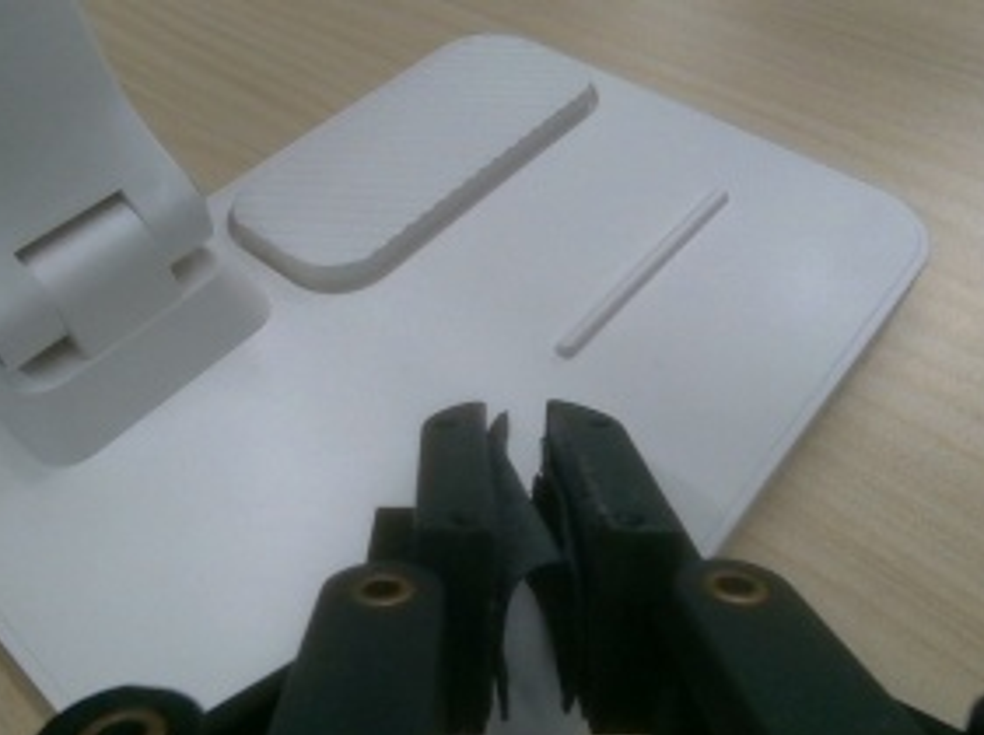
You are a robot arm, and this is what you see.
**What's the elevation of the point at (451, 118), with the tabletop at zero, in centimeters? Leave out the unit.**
2.1

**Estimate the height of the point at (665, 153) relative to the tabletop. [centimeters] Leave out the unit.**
1.6

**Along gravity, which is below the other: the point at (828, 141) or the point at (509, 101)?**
point at (828, 141)

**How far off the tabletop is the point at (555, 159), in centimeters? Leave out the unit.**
1.7

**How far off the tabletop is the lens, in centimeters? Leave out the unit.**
11.5

